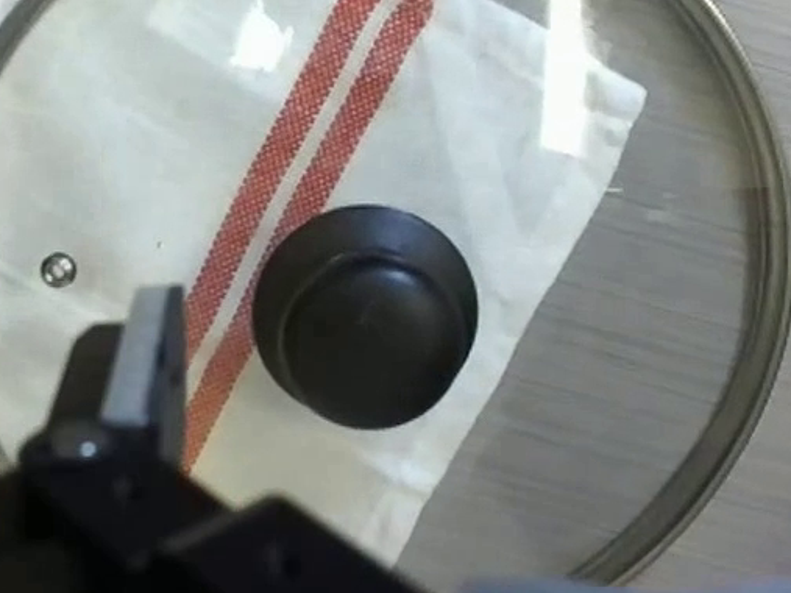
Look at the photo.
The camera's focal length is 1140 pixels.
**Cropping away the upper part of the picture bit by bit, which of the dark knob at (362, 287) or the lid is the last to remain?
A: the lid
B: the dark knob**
B

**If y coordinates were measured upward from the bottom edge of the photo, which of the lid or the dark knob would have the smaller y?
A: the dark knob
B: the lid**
A

